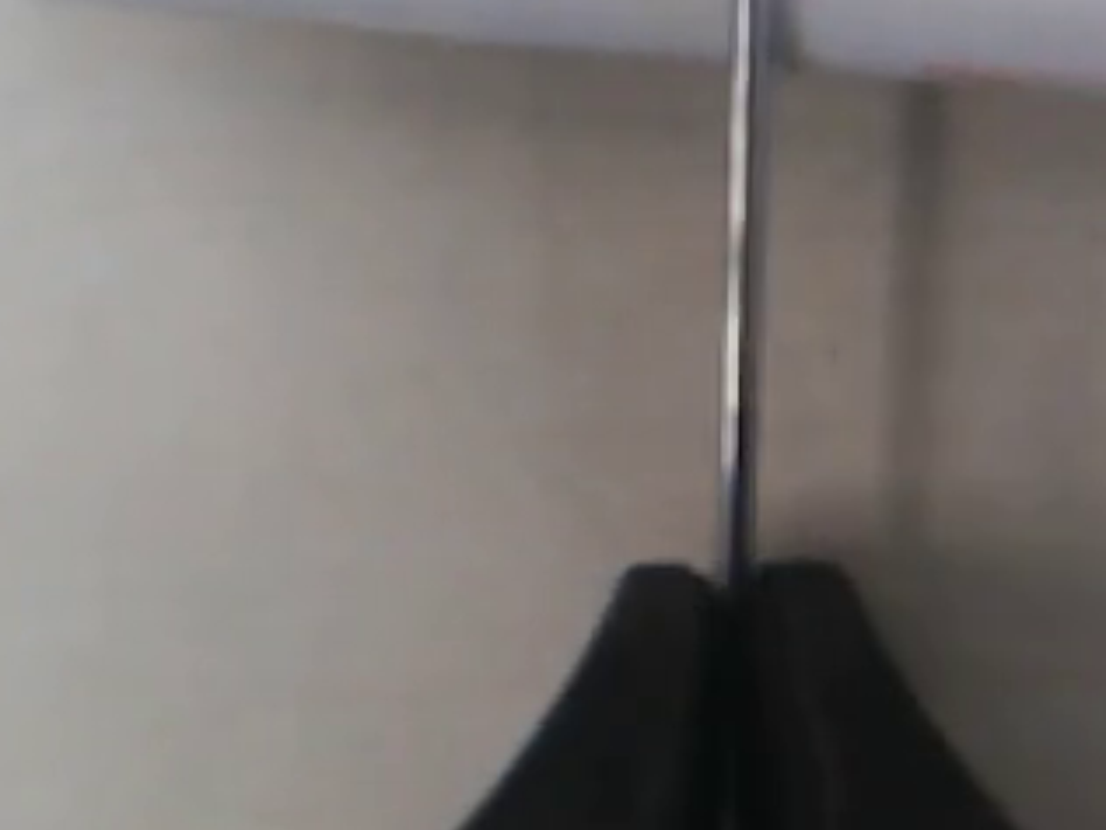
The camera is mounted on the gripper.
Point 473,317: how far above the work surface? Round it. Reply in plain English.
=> Point 473,317 is 0 cm above the work surface.
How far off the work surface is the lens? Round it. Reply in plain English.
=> The camera is 13 cm above the work surface.
